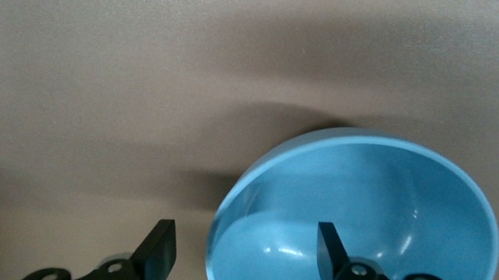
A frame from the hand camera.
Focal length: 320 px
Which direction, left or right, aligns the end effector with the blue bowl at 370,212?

Right.

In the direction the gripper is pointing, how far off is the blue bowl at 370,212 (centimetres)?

3.2cm.

